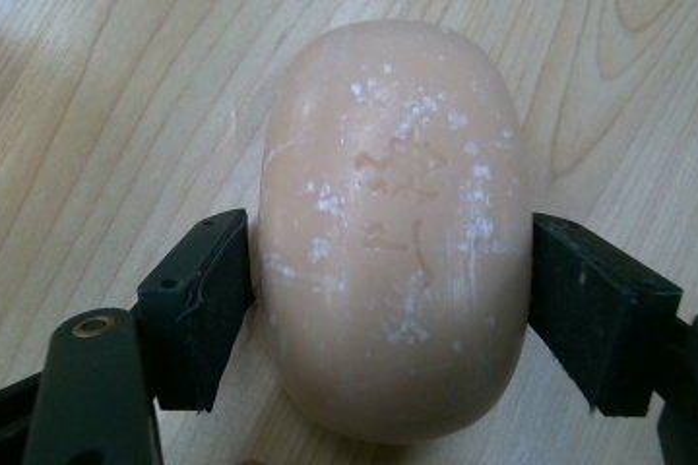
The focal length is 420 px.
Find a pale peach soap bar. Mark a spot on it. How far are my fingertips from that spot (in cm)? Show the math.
Where the fingertips would meet: pixel (377, 260), depth ~ 11.4 cm
Pale peach soap bar: pixel (394, 227), depth ~ 7.0 cm
Ahead = object depth - fingertip depth = 7.0 - 11.4 = -4.4 cm
Right of the fingertips ~ -0.1 cm
Down from the fingertips ~ -0.8 cm
Total distance = sqrt(ahead**2 + right**2 + down**2) = sqrt((-4.4)**2 + (-0.1)**2 + (-0.8)**2) = 4.5 cm
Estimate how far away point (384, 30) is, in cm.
8.1
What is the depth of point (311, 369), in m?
0.072
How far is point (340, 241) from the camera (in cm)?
7.0
